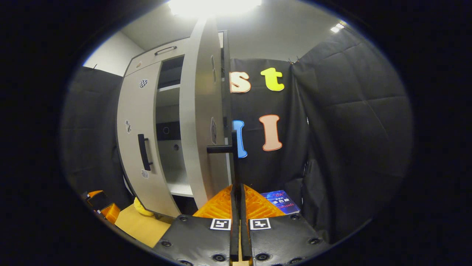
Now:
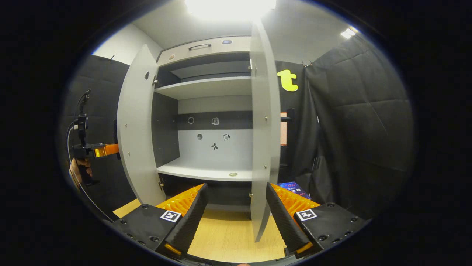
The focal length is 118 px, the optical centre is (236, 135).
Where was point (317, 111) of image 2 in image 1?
[306, 111]
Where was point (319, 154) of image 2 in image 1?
[311, 157]
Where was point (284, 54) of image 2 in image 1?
[270, 51]
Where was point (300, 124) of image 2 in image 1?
[288, 126]
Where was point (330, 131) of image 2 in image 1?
[321, 133]
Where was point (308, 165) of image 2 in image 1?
[299, 170]
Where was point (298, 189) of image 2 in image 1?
[287, 199]
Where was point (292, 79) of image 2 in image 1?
[278, 78]
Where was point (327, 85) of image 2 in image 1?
[316, 82]
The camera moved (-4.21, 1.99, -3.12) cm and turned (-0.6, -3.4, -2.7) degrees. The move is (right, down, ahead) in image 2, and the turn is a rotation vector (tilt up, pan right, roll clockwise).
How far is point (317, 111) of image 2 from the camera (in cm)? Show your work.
Match in image 1: (306, 111)
Lens distortion: too large to triangulate
Depth ≈ 41.6 cm
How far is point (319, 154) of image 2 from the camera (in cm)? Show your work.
Match in image 1: (311, 157)
Lens distortion: too large to triangulate
Depth ≈ 42.0 cm
